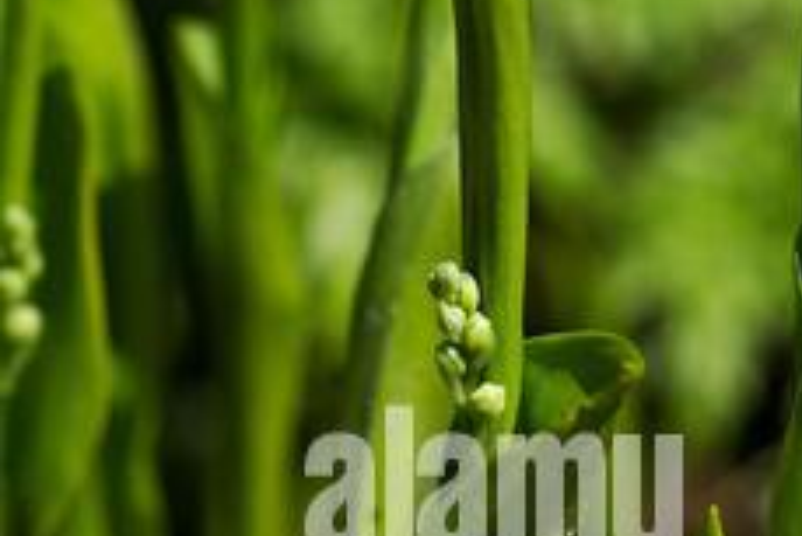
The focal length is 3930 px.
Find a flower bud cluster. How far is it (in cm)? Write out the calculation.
Position in the image: (464, 341)
Opposite edges: (446, 264), (481, 415)
Apparent size = √((481 − 446)² + (415 − 264)²) = 155 px
True size ≈ 1.6 cm
Distance = focal length × true size / apparent size = 3930 × 1.6 / 155 = 40.6 cm
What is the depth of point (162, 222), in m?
0.540
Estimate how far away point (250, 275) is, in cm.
51.7
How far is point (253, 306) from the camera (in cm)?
52.2
